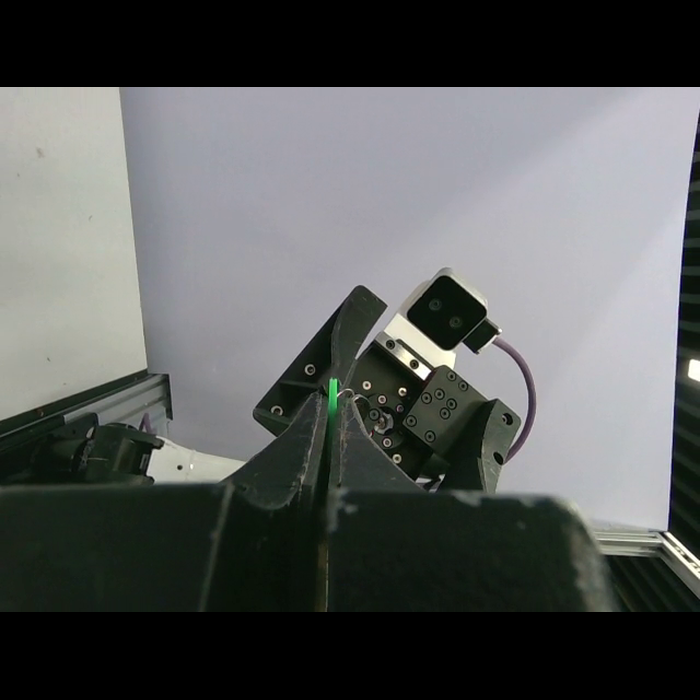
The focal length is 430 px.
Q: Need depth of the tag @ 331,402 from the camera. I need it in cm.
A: Approx. 13.5 cm.
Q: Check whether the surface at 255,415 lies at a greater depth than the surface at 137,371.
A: No.
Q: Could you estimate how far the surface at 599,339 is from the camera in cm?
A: Approx. 72.8 cm.
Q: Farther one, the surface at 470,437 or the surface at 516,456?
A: The surface at 516,456.
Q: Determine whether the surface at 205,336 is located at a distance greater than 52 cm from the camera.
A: Yes.
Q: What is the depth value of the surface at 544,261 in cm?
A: Approx. 71.4 cm.
